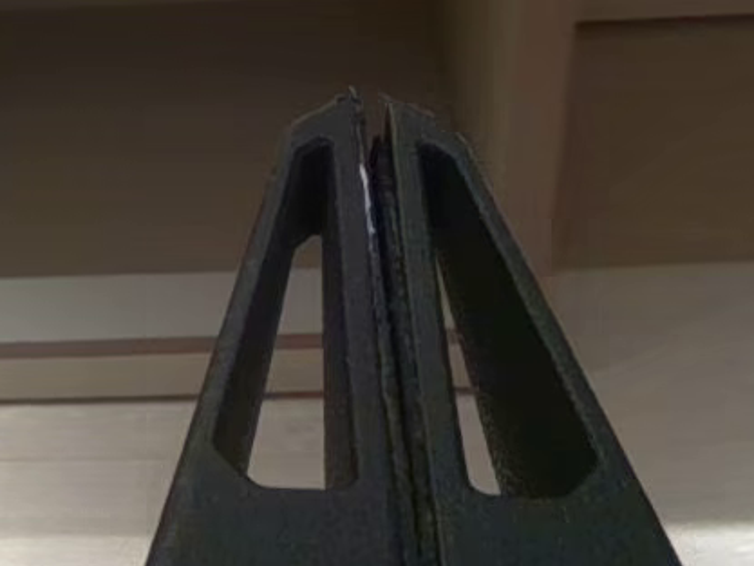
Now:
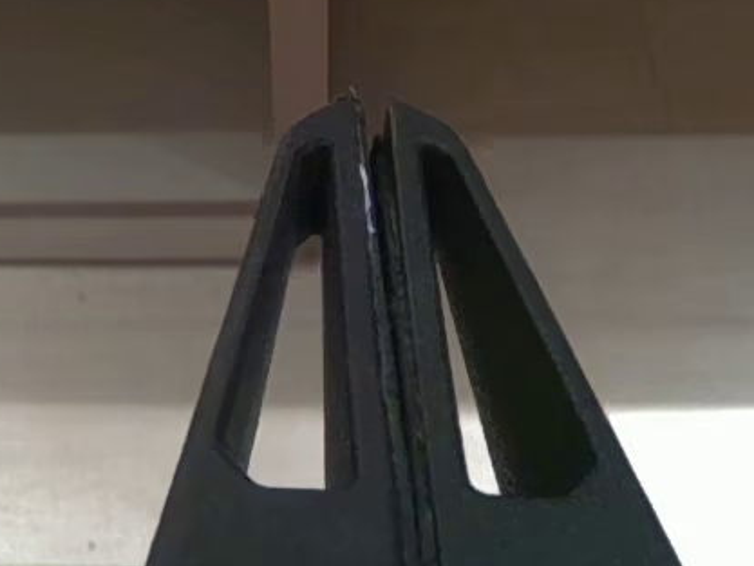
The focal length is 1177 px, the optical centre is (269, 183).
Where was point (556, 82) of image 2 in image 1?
[718, 212]
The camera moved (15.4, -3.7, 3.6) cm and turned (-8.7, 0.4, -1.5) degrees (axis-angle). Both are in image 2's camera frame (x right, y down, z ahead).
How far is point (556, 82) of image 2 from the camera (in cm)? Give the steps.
Same point in image 1: (718, 212)
Lens distortion: small
Corrected for the turn = (718, 212) rotated by (8.7, -0.4, 1.5) degrees = (713, 44)
Disparity in x = 713 - 556 = 157 px
Pixels from centre = 713 - 269 = 444 px
Depth = (focal length · move right - pixels from centre · move ahead) / disparity = (1177 · 15.4 - 444 · 3.6) / 157 = (18125.8 - 1598.4) / 157 = 16527.4 / 157 = 105.3 cm
